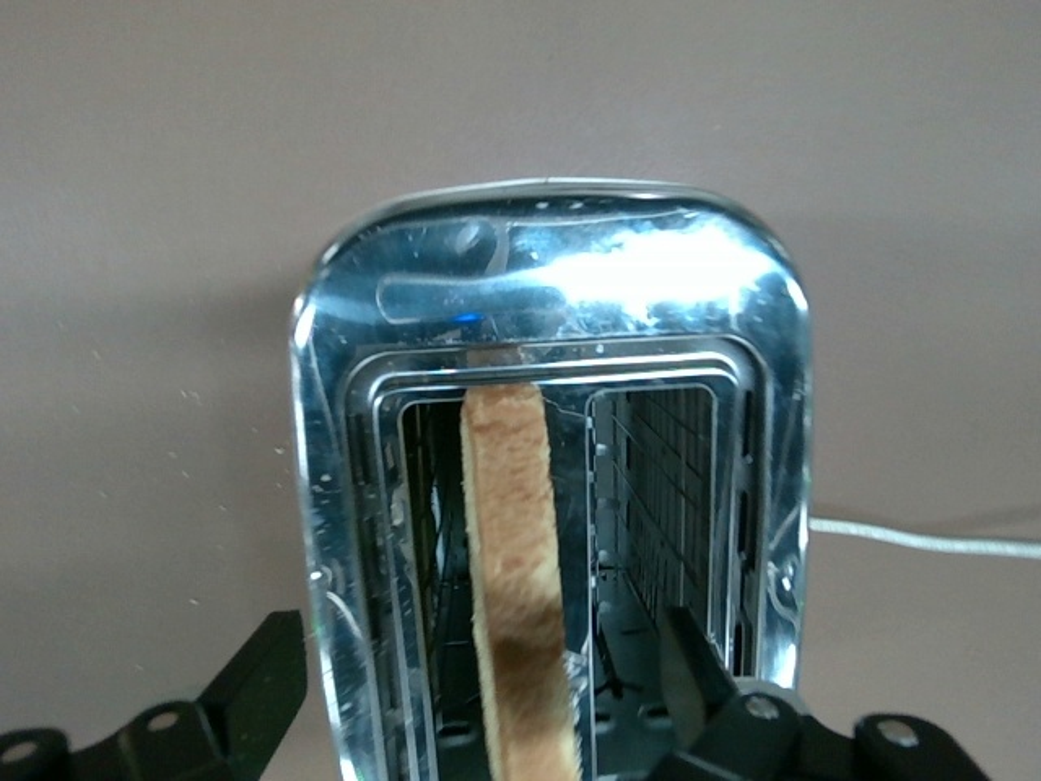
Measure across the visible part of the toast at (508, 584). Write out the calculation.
Actual span ≈ 2.3 cm
Endpoints: (472, 588), (560, 580)
Apparent span = √((560 − 472)² + (588 − 580)²) = 88 px
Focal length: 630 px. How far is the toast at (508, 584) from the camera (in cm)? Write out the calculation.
Distance from the camera = focal length × actual span ÷ apparent span = 630 × 2.3 ÷ 88 = 16.5 cm
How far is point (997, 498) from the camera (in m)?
0.395
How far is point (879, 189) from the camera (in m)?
0.347
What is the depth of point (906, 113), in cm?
33.9
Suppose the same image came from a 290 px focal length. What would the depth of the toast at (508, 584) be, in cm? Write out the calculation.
Distance from the camera = focal length × actual span ÷ apparent span = 290 × 2.3 ÷ 88 = 7.6 cm
